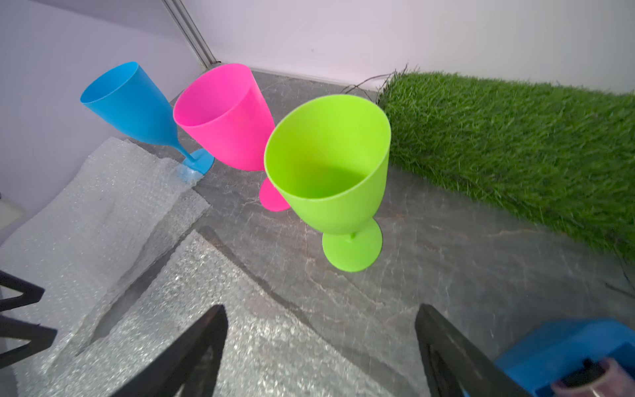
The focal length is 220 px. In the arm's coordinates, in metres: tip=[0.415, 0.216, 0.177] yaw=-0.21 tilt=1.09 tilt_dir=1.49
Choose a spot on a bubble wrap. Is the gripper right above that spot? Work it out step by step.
Bubble wrap: at (278, 360)
Spot straight below the gripper: (358, 344)
Error right in the image ~ -0.083 m
Error up in the image ~ -0.013 m
Image right, in the arm's axes = (cos(yaw), sin(yaw)) = (cos(-0.21), sin(-0.21)) = (0.978, -0.208)
Image up, in the arm's axes = (-sin(yaw), cos(yaw)) = (0.208, 0.978)
Move = error right * image right + error up * image up = -0.083 * (0.978, -0.208) + (-0.013) * (0.208, 0.978) = (-0.084, 0.005) m
Goal = tip + move = (0.415, 0.216) + (-0.084, 0.005) = (0.331, 0.221) m
Distance to move = sqrt((-0.084)**2 + 0.005**2) = 0.084 m
Lined up (within 0.02 m)? 0.084 >= 0.02, so no
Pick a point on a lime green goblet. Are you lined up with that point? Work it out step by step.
Lime green goblet: at (327, 148)
Spot straight below the gripper: (358, 344)
Error right in the image ~ -0.003 m
Error up in the image ~ 0.129 m
Image right, in the arm's axes = (cos(yaw), sin(yaw)) = (cos(-0.21), sin(-0.21)) = (0.978, -0.208)
Image up, in the arm's axes = (-sin(yaw), cos(yaw)) = (0.208, 0.978)
Move = error right * image right + error up * image up = -0.003 * (0.978, -0.208) + 0.129 * (0.208, 0.978) = (0.024, 0.127) m
Goal = tip + move = (0.415, 0.216) + (0.024, 0.127) = (0.439, 0.343) m
Distance to move = sqrt(0.024**2 + 0.127**2) = 0.129 m
Lined up (within 0.02 m)? 0.129 >= 0.02, so no
